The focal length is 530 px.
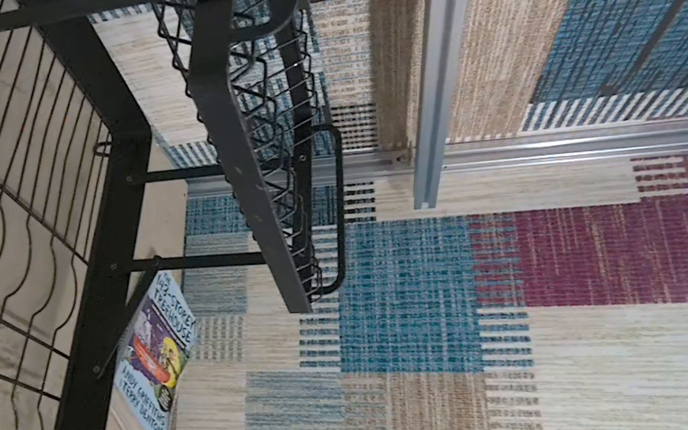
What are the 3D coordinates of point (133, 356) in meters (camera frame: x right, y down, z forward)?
(-0.248, 0.155, 0.576)

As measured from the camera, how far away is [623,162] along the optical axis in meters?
0.853

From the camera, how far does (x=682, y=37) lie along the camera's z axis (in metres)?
0.662

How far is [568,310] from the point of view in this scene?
78.4 cm

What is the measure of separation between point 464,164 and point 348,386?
359 millimetres

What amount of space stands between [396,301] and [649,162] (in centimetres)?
39.2

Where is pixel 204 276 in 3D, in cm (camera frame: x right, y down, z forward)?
(-23.9, 9.7, 85.9)

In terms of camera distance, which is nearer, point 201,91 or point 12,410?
point 201,91

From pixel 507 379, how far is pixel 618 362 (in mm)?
135

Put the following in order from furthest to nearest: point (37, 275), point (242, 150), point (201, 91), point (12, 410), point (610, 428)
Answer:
point (610, 428), point (37, 275), point (12, 410), point (242, 150), point (201, 91)

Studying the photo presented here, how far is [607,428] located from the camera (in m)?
0.726

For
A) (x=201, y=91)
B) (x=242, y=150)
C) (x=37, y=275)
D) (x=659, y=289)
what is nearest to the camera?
(x=201, y=91)

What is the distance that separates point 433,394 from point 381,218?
258 millimetres

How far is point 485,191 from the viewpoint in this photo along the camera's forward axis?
85.9cm

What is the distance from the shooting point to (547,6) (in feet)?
1.988

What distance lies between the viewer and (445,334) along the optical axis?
0.786 metres

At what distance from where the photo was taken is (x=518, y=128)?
82.4 centimetres

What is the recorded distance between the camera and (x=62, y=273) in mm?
464

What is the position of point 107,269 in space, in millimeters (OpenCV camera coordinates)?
(-237, 50, 492)

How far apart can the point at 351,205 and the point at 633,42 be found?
0.399 m

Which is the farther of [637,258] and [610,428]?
[637,258]

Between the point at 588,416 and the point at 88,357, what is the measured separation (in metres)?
0.621
